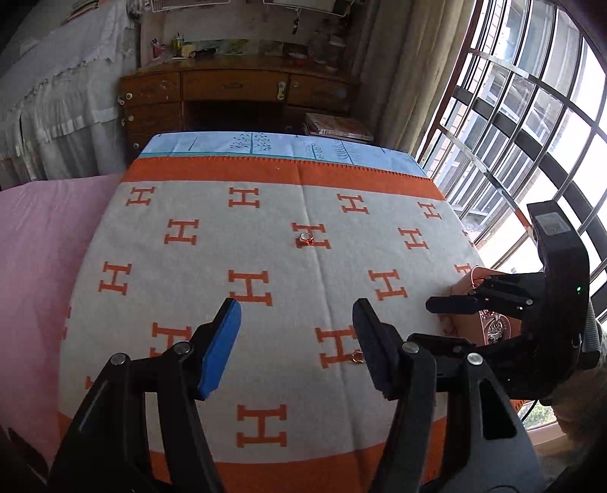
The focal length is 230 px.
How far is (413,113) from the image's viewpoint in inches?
24.66

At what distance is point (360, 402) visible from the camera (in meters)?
0.188

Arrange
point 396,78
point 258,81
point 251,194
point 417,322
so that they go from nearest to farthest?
point 417,322, point 251,194, point 396,78, point 258,81

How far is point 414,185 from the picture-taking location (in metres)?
0.468

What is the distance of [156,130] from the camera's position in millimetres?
957

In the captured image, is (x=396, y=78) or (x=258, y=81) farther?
(x=258, y=81)

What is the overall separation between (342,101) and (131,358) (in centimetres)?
120.5

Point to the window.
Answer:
(531, 132)

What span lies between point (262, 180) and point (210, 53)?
1335 millimetres

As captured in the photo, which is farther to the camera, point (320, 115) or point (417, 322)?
point (320, 115)

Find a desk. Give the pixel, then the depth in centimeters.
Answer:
[235, 90], 89.2 centimeters

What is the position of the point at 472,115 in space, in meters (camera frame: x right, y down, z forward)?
(0.678, -0.474, 0.620)

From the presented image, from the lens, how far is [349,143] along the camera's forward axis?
0.538 metres

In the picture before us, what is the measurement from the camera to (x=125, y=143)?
3.211 feet

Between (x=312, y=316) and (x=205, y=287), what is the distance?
12.4 centimetres

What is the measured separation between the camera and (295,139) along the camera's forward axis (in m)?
0.500

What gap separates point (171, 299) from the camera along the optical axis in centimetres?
22.6

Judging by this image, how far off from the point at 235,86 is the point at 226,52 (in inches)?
23.33

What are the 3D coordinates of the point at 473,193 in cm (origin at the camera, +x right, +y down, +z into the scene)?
(64.8, -16.3, 66.9)
